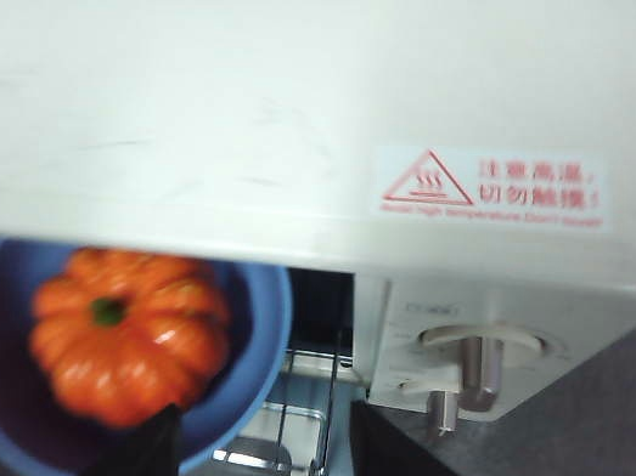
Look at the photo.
Query: Sideways bump of the pumpkin with the gripper: leading edge is left or right, camera view?
A) right
B) left
Result: B) left
Query: If a hand at the photo's centre retreats from the pumpkin, does it go left or right?
A) right
B) left
Result: A) right
